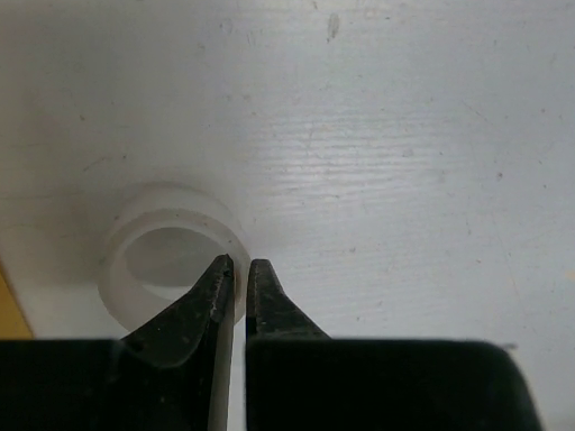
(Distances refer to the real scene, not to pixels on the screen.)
range pixel [281, 162] to pixel [262, 262]: 4cm
range pixel [16, 360] to pixel [133, 227]: 13cm
range pixel [382, 226] to pixel [91, 236]: 11cm
pixel [382, 226] depth from viewpoint: 18cm
estimated depth of pixel [281, 162]: 16cm
camera depth of pixel [16, 360]: 3cm
